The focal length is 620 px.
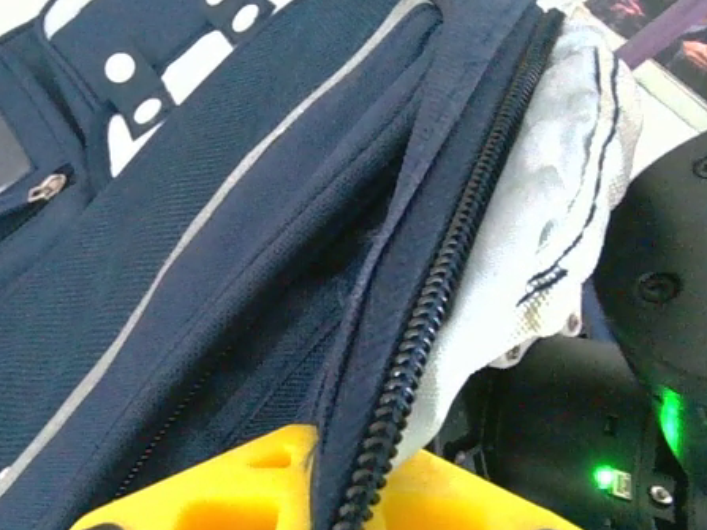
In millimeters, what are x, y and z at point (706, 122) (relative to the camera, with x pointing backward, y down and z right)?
(-370, -83, 205)

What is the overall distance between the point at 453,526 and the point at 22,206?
28.9 centimetres

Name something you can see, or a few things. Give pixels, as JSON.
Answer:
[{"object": "backpack", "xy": [133, 288]}]

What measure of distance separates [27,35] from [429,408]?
352 millimetres

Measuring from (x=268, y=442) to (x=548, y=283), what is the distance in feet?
0.143

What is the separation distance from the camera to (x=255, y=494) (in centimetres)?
7.1

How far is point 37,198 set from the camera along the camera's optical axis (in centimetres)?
29.5

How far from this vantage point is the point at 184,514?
0.223 feet

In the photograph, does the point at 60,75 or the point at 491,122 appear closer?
the point at 491,122

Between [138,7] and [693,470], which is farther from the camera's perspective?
[138,7]

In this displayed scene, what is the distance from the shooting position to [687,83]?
370 mm

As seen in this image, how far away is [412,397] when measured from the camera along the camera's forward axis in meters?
0.071

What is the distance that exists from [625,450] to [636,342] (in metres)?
0.074

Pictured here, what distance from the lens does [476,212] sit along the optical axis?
0.082 m

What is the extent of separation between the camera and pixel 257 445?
8.2 cm

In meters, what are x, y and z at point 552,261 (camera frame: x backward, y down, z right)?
(-0.084, 0.000, 0.027)

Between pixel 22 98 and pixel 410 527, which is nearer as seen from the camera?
pixel 410 527

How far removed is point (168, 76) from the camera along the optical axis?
0.294m
